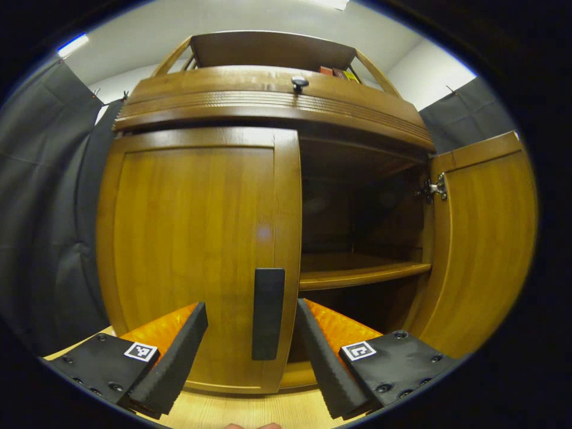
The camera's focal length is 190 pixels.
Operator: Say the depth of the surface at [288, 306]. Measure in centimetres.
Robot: The surface at [288, 306] has a depth from the camera of 21.1 centimetres.
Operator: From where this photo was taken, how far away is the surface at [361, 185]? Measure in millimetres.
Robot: The z-distance from the camera to the surface at [361, 185] is 588 millimetres.
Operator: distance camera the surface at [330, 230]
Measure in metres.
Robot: Measured from the camera, the surface at [330, 230] is 0.632 metres away.
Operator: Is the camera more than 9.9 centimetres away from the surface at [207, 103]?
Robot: yes
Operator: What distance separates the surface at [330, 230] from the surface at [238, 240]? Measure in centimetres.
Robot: The distance of the surface at [330, 230] from the surface at [238, 240] is about 47.1 centimetres.
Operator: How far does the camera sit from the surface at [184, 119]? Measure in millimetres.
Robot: Measured from the camera, the surface at [184, 119] is 203 millimetres away.
